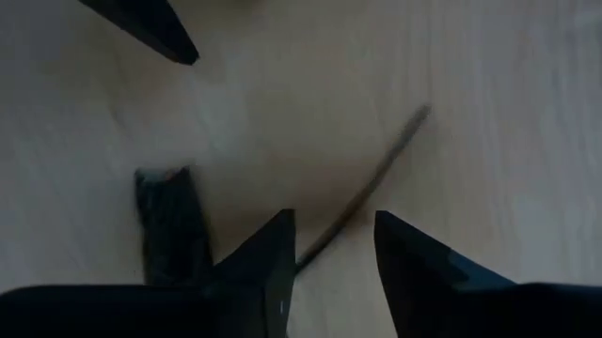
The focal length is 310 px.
### In this image, which is closer: the spot at (71,49) or the spot at (497,198)? Return JSON.
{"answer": "spot at (71,49)"}

### Is the spot at (396,38) out past 60 mm from the camera? Return JSON.
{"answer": true}

### Let me check the distance from the spot at (457,22) to the spot at (23,134). (Unit: mm) Return JSON.
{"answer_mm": 150}

### depth of the spot at (114,38)
(Unit: mm) Return JSON.
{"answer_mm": 96}

### Distance of the spot at (23,134) from the lens, in mm? Return JSON.
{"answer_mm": 99}

### Find the distance between the spot at (180,222) and the camera. (Unit: mm) Return JSON.
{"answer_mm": 104}

### At what distance from the camera does the spot at (457,22) appear, in mm? Return JSON.
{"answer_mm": 105}

### What distance is there between the spot at (396,38) and the spot at (497,198), in mm? Return JSON.
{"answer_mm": 73}

